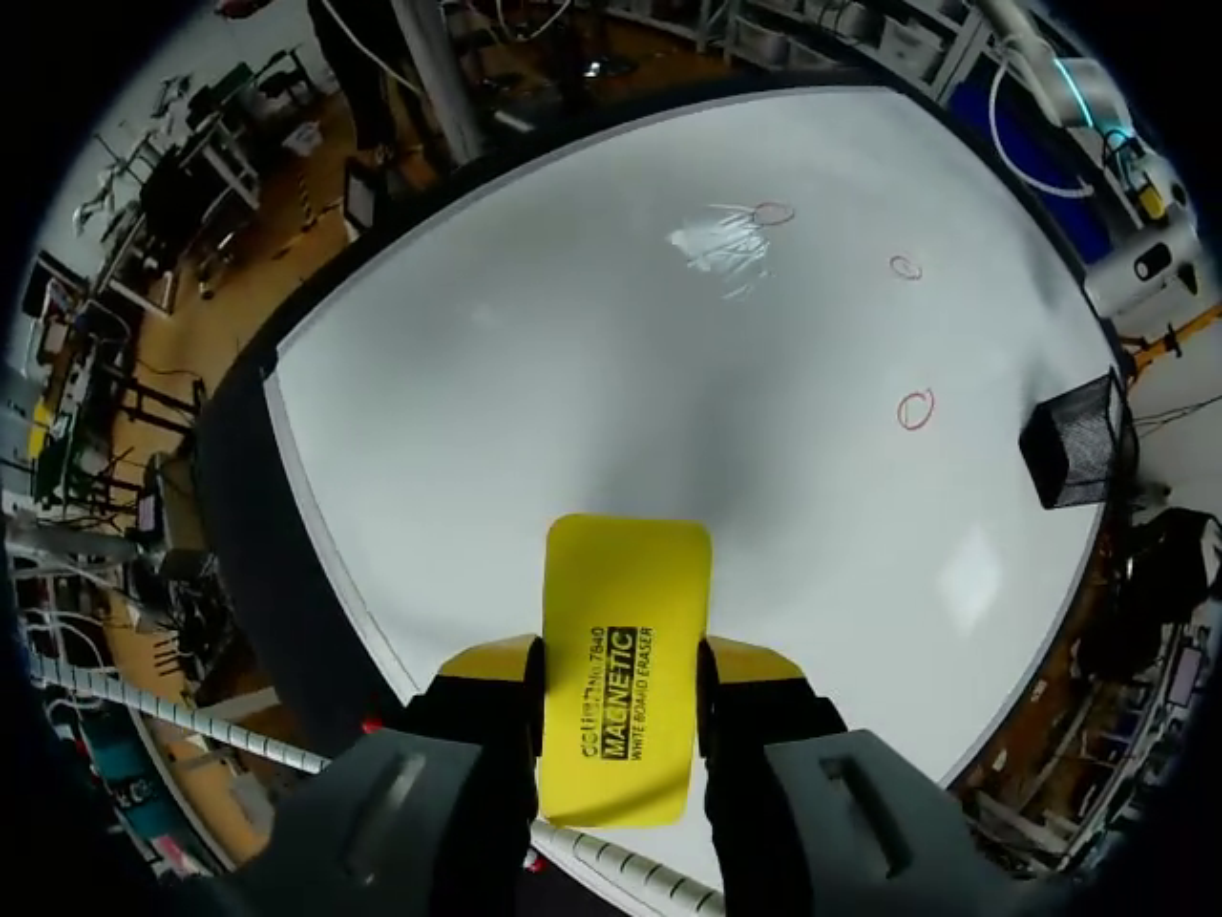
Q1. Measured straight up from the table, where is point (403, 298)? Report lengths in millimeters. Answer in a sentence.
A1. It's 0 mm up.

